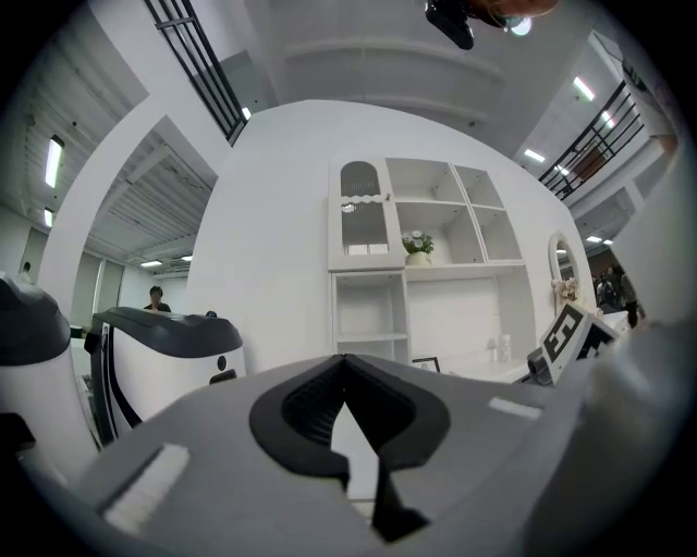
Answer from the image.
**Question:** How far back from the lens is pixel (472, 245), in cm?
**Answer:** ~68.4 centimetres

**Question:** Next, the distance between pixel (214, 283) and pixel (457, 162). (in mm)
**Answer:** ~2103 millimetres

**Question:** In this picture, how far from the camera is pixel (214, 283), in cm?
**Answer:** ~93.1 centimetres

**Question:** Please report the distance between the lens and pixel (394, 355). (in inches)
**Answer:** ~29.0 inches

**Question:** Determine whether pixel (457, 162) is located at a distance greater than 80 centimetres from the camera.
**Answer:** Yes

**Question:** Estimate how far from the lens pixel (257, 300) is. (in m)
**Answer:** ~0.876 metres

